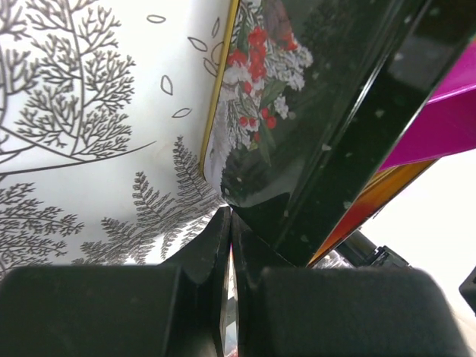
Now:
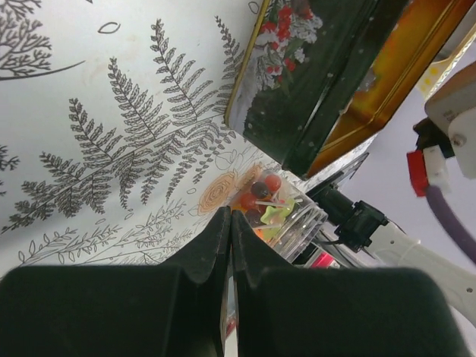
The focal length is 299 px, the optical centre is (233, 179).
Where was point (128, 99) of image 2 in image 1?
[186, 168]
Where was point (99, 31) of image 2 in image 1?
[173, 116]
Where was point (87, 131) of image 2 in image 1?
[145, 197]
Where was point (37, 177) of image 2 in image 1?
[95, 237]
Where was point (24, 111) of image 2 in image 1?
[97, 185]
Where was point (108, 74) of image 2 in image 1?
[173, 150]
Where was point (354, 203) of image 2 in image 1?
[377, 248]
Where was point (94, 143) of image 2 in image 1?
[149, 207]
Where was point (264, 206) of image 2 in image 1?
hidden
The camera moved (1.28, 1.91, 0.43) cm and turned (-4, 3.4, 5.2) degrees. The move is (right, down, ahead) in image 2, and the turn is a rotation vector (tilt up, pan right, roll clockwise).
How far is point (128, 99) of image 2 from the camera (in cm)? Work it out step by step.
In image 1: (186, 168)
Lens distortion: small
With the camera's turn undone = (186, 168) rotated by (4, -3.4, -5.2) degrees = (166, 152)
Parallax in y = 152 - 99 = 53 px
Pixels from centre = 152 - 179 = -27 px
Depth = (focal length * move down - pixels from centre * move ahead) / parallax = (299 * 1.91 - (-27) * 0.43) / 53 = (571.09 - (-11.61)) / 53 = 582.7 / 53 = 11.0 cm
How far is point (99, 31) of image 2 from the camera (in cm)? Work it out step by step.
In image 1: (173, 116)
Lens distortion: small
With the camera's turn undone = (173, 116) rotated by (4, -3.4, -5.2) degrees = (146, 100)
Parallax in y = 100 - 31 = 69 px
Pixels from centre = 100 - 179 = -79 px
Depth = (focal length * move down - pixels from centre * move ahead) / parallax = (299 * 1.91 - (-79) * 0.43) / 69 = (571.09 - (-33.97)) / 69 = 605.06 / 69 = 8.8 cm
